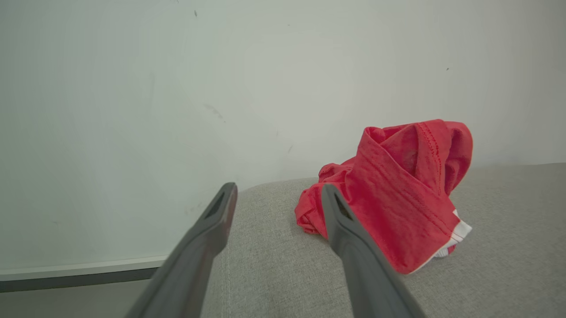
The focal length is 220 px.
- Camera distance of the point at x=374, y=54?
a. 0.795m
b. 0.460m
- b
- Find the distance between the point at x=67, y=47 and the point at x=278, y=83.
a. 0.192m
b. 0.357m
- b
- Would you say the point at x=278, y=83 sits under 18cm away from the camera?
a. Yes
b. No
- b
